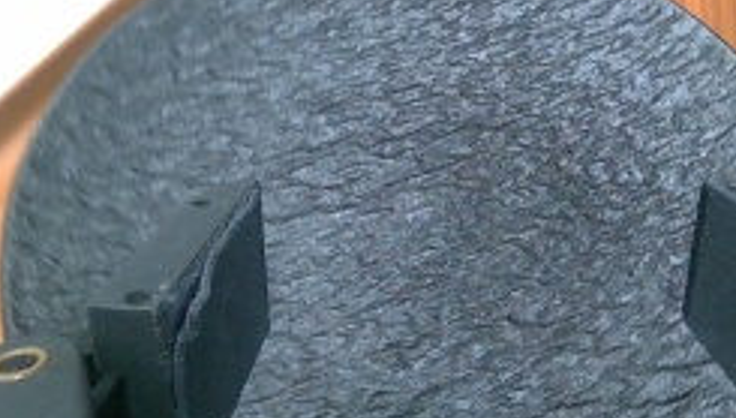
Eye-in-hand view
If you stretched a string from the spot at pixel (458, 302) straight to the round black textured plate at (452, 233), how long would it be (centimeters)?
It's about 2.0 centimeters.
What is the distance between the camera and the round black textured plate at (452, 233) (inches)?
The depth is 6.9 inches.
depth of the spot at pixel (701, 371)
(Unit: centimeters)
That's 14.9 centimeters.
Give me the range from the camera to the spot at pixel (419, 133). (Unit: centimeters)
The depth is 19.0 centimeters.
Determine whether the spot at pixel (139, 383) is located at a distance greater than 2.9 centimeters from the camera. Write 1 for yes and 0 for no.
1
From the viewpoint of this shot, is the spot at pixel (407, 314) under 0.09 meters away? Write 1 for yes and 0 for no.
0
